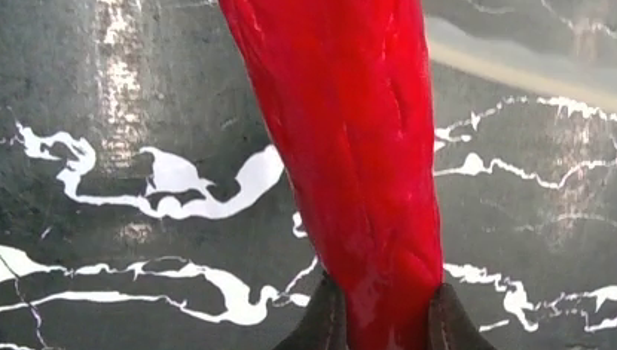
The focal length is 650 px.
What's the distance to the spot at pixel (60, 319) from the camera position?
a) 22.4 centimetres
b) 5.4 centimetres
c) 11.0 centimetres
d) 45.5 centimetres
a

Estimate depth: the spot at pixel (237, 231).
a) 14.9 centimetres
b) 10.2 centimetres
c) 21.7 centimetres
c

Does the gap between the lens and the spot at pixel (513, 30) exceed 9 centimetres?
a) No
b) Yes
b

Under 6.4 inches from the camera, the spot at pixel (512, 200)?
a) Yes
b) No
b

